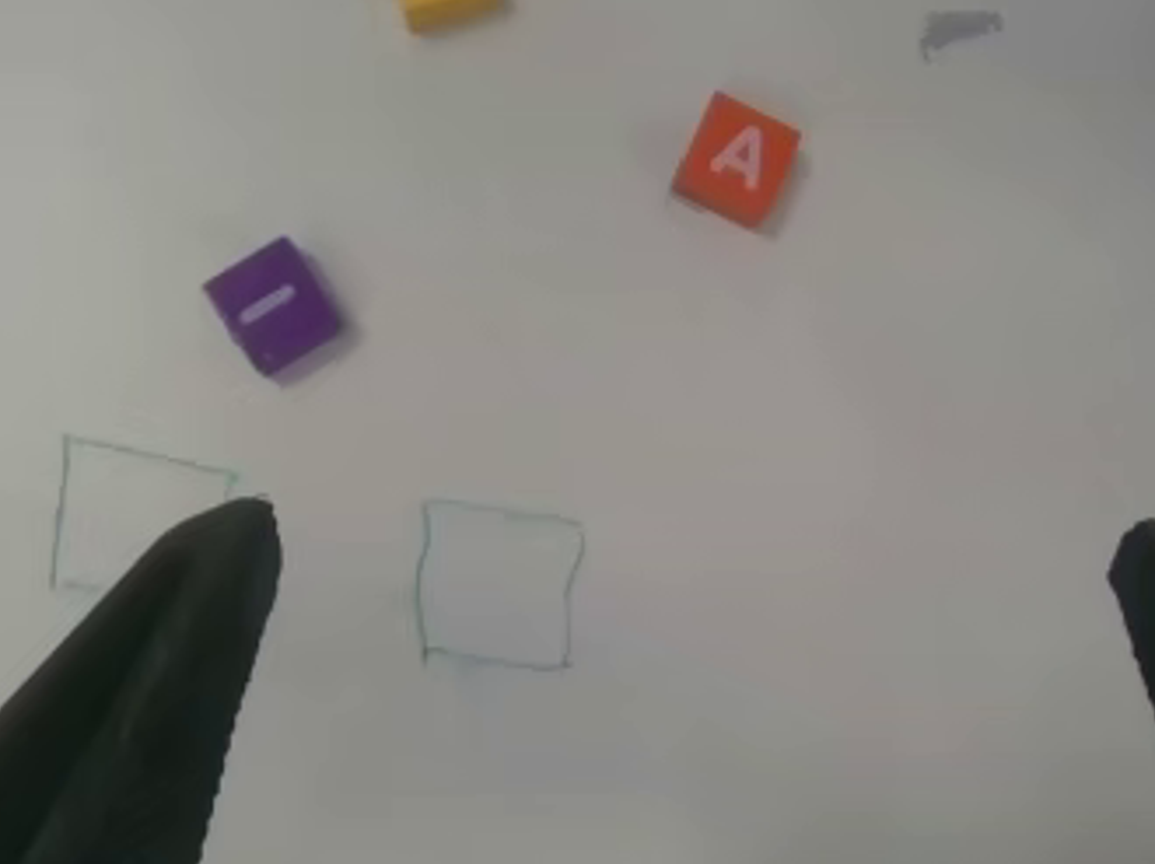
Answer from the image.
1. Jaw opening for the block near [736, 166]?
2.9 cm
